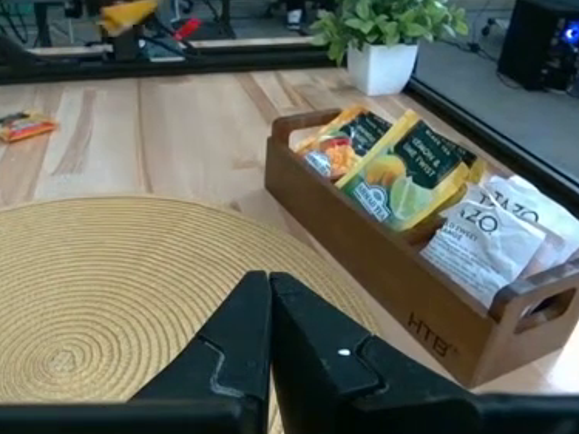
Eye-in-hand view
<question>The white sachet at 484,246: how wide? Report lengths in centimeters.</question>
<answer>Maybe 5.3 cm.</answer>
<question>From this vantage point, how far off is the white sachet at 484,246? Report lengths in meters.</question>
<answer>Roughly 0.276 m from the viewpoint.</answer>
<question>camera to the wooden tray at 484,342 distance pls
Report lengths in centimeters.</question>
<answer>Somewhere near 25.8 cm.</answer>
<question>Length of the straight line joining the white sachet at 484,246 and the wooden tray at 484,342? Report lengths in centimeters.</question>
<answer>Somewhere around 5.2 cm.</answer>
